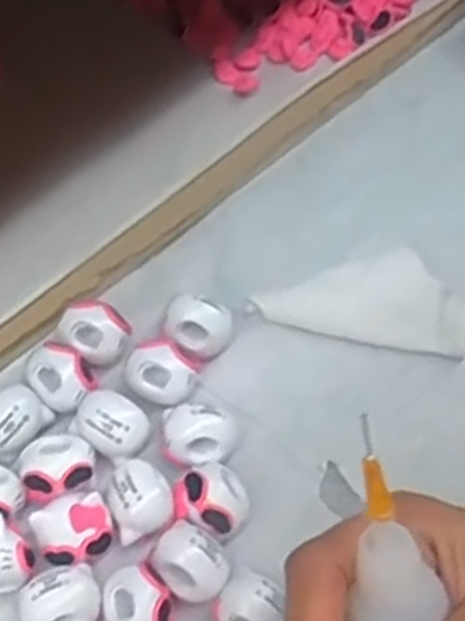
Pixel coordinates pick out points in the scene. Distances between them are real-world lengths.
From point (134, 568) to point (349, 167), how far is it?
189 mm

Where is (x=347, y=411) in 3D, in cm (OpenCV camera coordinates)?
(4.2, 3.7, 33.5)

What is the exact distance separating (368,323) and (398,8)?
146mm

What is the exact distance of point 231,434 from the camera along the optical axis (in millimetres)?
314

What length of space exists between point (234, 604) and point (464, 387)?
0.121 meters

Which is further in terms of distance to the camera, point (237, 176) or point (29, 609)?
point (237, 176)

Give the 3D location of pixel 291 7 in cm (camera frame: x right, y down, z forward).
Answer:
(2.4, -12.7, 40.2)

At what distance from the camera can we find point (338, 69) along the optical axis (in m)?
0.396

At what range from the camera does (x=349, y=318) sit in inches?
13.86

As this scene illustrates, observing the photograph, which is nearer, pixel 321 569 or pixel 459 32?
pixel 321 569

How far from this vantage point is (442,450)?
334mm

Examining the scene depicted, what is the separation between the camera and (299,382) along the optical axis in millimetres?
341

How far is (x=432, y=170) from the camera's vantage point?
39.2 centimetres

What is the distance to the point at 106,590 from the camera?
285 mm

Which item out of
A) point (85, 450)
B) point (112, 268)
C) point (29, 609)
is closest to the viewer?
point (29, 609)

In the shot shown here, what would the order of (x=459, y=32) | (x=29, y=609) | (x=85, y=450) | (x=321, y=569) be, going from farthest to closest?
(x=459, y=32) > (x=85, y=450) > (x=29, y=609) > (x=321, y=569)

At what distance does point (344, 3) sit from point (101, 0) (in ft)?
0.341

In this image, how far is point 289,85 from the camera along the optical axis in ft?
1.285

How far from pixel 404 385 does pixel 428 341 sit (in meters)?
0.020

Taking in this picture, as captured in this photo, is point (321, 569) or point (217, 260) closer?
point (321, 569)

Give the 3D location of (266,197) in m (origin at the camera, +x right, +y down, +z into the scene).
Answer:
(0.013, -0.045, 0.372)

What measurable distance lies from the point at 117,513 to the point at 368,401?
0.336ft

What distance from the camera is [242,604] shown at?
282mm
